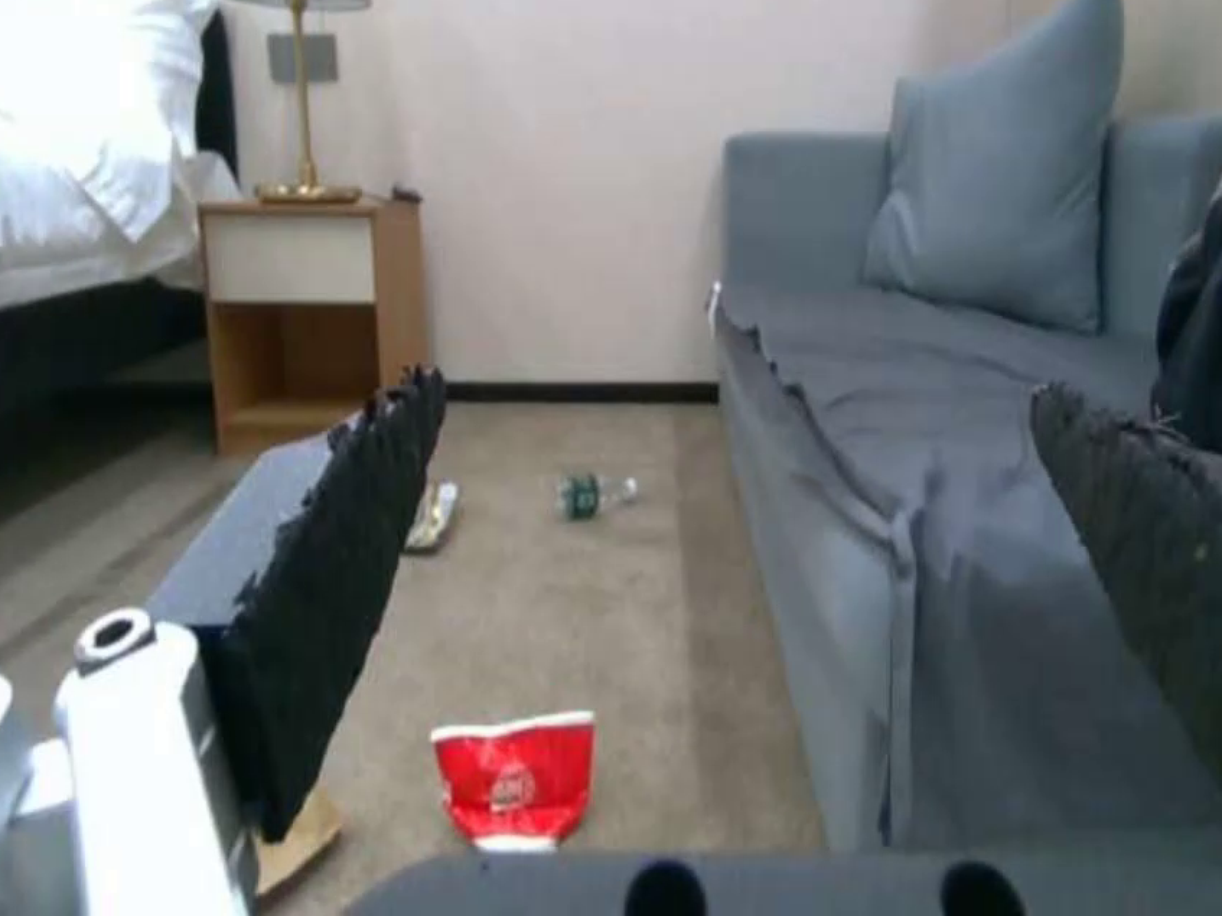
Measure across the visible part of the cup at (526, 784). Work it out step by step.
Physical size ≈ 15.3 cm
Edges: (443, 795), (592, 777)
Size in the image = √((592 − 443)² + (795 − 777)²) = 150 px
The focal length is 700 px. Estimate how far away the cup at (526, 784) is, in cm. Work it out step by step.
Depth = focal length × physical size ÷ size in the image = 700 × 15.3 ÷ 150 = 71.4 cm
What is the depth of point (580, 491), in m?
1.388
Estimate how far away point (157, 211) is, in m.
1.361
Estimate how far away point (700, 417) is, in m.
1.969
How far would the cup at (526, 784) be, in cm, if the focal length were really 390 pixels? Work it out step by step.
Depth = focal length × physical size ÷ size in the image = 390 × 15.3 ÷ 150 = 39.8 cm
